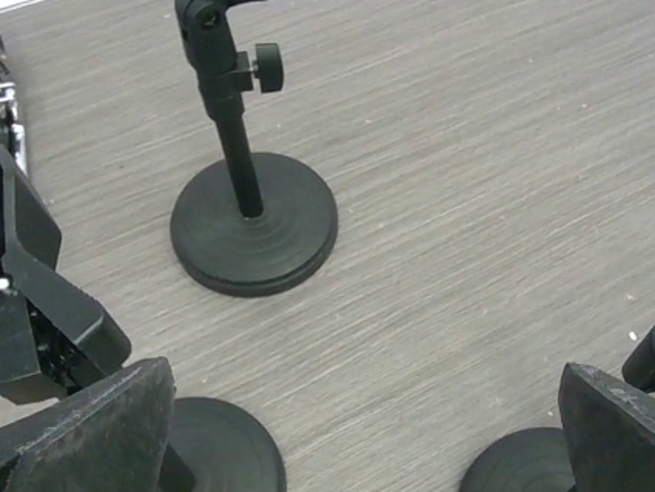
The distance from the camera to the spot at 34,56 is 580 millimetres.
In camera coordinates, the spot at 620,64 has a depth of 553 millimetres.
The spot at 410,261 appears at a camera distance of 453 millimetres.
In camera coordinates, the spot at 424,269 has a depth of 449 millimetres.
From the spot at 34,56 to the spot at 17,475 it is 564 millimetres.
